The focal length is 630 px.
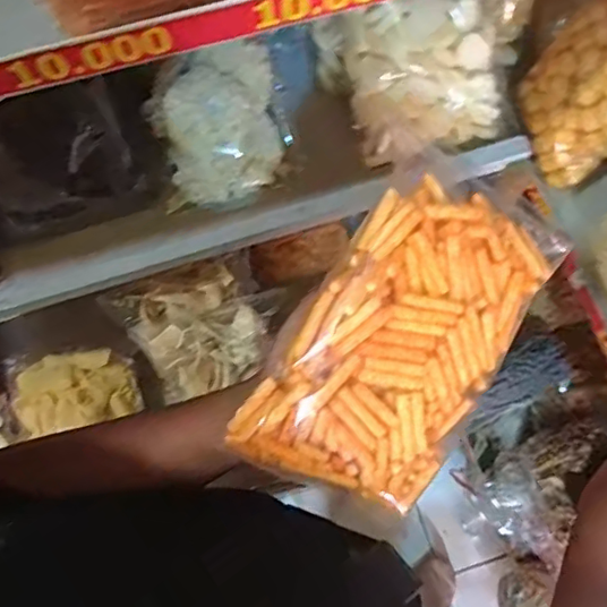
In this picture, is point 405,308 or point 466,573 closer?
point 405,308

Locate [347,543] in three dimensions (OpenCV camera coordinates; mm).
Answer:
(41, 225, 592)

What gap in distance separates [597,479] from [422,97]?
38.8cm

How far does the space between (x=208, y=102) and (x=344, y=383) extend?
35.9 centimetres

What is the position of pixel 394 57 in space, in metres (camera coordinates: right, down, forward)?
(0.089, -0.242, 0.619)

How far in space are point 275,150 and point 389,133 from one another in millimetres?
120

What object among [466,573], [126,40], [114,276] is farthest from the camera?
[466,573]

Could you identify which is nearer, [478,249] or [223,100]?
[478,249]

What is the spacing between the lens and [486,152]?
2.257 ft

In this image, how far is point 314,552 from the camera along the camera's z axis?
595 mm

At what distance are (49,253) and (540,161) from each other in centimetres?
53.6

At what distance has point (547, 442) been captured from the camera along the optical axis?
930mm

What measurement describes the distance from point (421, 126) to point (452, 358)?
0.325 m

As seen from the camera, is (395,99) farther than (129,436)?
Yes

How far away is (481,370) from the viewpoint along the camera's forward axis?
432 millimetres

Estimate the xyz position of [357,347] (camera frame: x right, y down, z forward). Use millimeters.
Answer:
(35, 29, 413)

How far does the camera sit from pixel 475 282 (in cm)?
43.2

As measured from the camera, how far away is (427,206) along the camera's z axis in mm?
421

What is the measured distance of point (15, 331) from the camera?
0.914 metres

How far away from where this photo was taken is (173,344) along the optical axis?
769mm

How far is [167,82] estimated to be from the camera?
632 millimetres

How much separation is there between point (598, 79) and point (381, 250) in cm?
32.1

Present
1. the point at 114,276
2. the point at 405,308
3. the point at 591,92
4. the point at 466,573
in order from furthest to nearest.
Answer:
1. the point at 466,573
2. the point at 114,276
3. the point at 591,92
4. the point at 405,308
